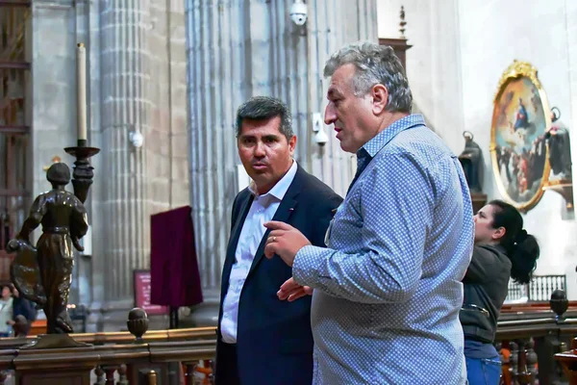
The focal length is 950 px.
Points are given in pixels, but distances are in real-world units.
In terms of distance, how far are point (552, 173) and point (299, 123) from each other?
43.9ft

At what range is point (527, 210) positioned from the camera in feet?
69.0

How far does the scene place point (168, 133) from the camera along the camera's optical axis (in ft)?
54.3

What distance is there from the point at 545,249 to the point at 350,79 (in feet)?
62.3

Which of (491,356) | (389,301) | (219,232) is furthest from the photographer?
(219,232)

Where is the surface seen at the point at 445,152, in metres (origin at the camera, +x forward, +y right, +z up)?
(2.49, 0.41, 0.10)

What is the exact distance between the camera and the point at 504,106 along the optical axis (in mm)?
21812

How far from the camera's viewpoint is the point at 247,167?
351 centimetres

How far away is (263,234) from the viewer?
342 cm

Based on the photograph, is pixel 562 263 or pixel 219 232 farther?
pixel 562 263

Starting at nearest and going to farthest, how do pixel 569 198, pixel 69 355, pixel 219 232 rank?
pixel 69 355 < pixel 219 232 < pixel 569 198

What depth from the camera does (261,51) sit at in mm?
7957

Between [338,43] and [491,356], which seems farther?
[338,43]

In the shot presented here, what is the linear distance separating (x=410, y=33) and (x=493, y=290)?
20.3 m

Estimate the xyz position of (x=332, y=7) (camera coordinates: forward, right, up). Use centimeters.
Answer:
(803, 37, 157)

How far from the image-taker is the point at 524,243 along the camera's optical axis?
4215 mm

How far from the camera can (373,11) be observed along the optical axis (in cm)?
841

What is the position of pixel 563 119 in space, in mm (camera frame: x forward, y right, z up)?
(19766, 5723, 1514)

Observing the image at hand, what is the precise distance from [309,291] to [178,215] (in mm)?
5906

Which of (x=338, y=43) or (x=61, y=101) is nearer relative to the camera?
(x=338, y=43)

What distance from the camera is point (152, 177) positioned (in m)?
16.1

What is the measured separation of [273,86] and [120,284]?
8337 mm

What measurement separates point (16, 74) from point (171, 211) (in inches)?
381
